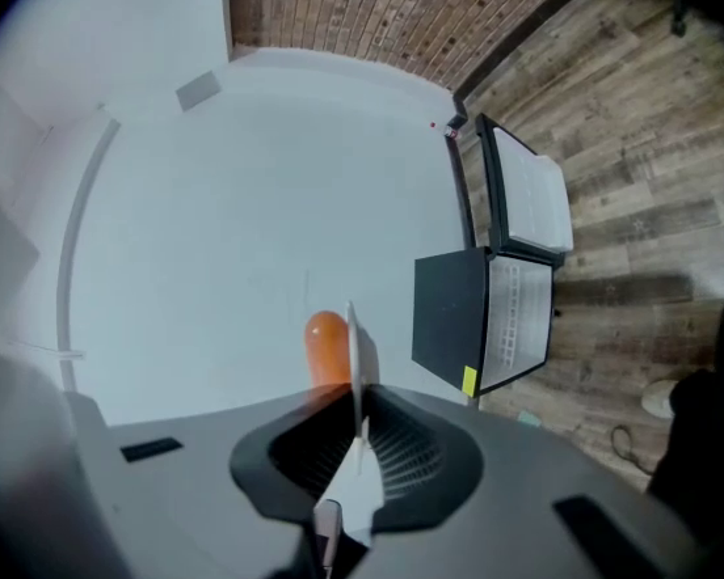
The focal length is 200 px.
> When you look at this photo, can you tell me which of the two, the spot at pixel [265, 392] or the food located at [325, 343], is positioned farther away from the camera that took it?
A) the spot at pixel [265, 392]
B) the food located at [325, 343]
A
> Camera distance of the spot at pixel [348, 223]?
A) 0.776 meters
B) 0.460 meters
A
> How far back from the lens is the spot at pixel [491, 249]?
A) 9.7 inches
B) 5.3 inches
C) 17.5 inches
C
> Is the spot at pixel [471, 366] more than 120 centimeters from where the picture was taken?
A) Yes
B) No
B
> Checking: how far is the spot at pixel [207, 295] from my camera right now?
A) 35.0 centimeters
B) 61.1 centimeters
B
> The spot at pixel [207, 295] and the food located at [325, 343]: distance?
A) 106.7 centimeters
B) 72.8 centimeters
B
